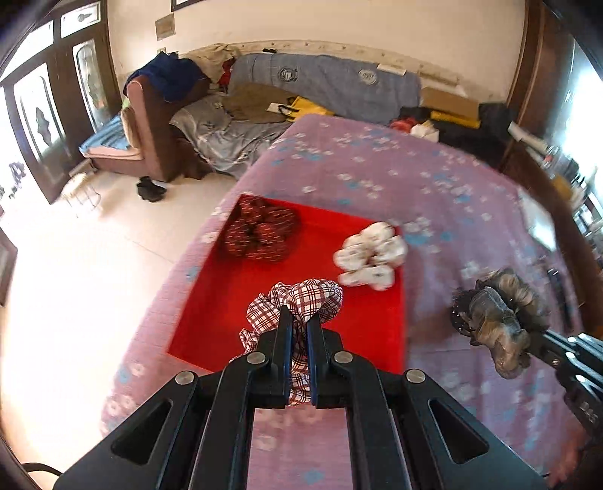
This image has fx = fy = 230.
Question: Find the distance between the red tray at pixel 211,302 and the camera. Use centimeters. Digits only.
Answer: 25.4

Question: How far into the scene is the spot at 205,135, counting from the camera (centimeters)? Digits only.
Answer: 126.7

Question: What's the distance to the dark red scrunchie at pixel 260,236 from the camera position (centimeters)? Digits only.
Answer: 28.8

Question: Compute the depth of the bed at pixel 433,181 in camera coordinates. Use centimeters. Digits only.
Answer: 44.7

